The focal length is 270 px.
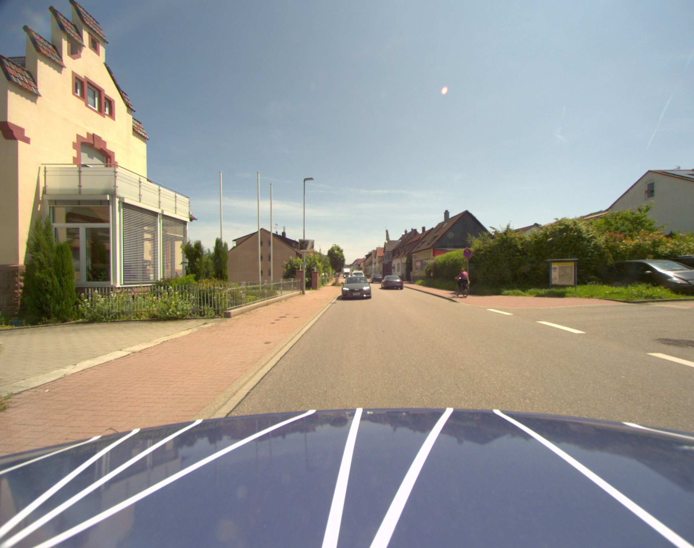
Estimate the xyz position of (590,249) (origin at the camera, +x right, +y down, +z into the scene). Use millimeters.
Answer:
(13259, -1353, 13842)

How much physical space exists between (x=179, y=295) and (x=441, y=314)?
930 centimetres

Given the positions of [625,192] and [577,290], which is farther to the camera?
[625,192]

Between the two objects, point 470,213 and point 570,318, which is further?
point 470,213

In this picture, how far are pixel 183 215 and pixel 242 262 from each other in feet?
129

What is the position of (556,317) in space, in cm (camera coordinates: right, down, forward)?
(706, 147, 858)

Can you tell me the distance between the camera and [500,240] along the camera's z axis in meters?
15.6

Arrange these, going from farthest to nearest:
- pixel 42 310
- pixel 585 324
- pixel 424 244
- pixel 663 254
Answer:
pixel 424 244 → pixel 663 254 → pixel 42 310 → pixel 585 324

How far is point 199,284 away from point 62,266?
4049mm

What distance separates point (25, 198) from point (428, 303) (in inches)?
666

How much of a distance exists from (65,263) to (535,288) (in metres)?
21.0

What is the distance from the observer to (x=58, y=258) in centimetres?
926

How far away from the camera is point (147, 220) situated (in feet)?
43.9

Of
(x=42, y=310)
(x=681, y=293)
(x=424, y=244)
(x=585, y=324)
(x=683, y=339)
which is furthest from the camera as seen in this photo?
(x=424, y=244)

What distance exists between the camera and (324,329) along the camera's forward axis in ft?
26.5

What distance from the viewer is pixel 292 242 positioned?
5259 cm

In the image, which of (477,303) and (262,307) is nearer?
(262,307)

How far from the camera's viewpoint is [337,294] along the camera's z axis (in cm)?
2066

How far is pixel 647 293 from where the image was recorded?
10.1 metres

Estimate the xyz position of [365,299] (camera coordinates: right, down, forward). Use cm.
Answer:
(123, 159, 1682)

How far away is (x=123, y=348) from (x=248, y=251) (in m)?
47.9

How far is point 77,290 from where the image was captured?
33.9 ft

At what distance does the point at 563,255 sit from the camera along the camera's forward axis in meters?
14.1
